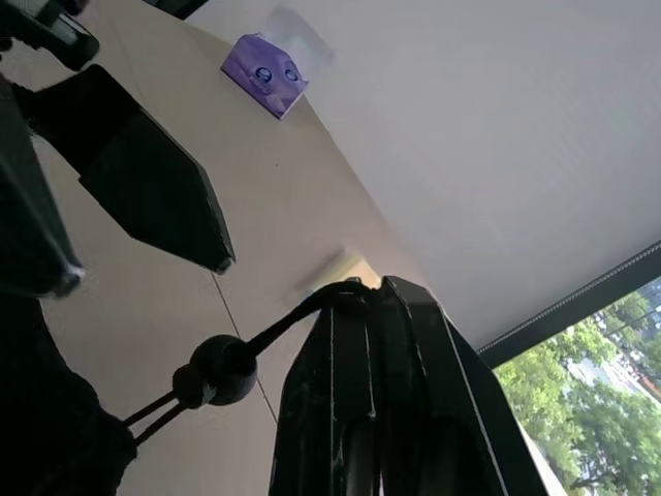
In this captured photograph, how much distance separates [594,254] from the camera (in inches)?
33.67

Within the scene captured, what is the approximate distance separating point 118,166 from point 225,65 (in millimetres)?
565

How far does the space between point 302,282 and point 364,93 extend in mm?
564

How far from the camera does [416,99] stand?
82.9cm

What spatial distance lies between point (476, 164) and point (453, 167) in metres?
0.05

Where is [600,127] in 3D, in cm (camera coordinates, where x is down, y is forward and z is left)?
(-23.7, 78.9, -54.2)

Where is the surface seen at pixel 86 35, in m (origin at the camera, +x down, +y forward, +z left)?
(-0.064, 0.120, 0.071)

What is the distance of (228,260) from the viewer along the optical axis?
0.12 meters

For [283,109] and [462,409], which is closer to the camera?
[462,409]

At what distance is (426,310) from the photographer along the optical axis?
0.254 feet

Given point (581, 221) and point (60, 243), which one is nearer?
point (60, 243)

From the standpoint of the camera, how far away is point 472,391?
6.2 centimetres

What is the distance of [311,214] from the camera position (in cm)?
54.1

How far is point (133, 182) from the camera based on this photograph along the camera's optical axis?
0.12 m

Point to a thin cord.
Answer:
[294,315]

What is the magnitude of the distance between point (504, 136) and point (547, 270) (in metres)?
0.30

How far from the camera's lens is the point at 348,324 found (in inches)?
2.99

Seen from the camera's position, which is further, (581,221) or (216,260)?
(581,221)
